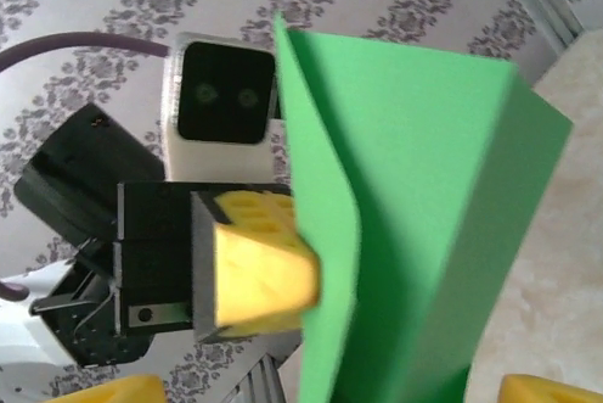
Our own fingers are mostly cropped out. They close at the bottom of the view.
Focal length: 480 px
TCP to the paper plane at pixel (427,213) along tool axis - 35 millimetres.
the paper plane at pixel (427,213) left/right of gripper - Right.
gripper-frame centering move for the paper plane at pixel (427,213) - Right 23 millimetres and up 23 millimetres.
